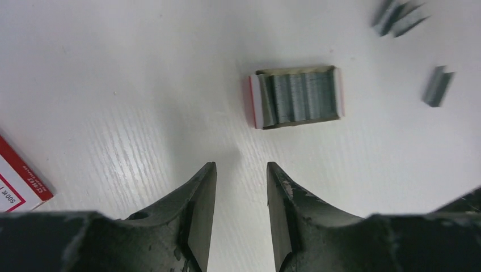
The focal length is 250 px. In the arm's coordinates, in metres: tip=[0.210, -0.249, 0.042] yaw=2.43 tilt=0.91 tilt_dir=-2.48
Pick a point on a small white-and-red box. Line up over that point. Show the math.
Small white-and-red box: at (25, 192)
Spot straight below the gripper: (230, 162)
Error right in the picture ≈ -0.121 m
Error up in the picture ≈ -0.013 m
Picture right, in the arm's axes = (cos(yaw), sin(yaw)) = (cos(2.43), sin(2.43)) = (-0.757, 0.653)
Picture up, in the arm's axes = (-sin(yaw), cos(yaw)) = (-0.653, -0.757)
Move = error right × picture right + error up × picture up = -0.121 × (-0.757, 0.653) + (-0.013) × (-0.653, -0.757) = (0.100, -0.069) m
Target = tip + move = (0.210, -0.249) + (0.100, -0.069) = (0.310, -0.318) m
Distance to move = √(0.100² + (-0.069)²) = 0.121 m
Already lined up (within 0.02 m)? 0.121 ≥ 0.02, so no
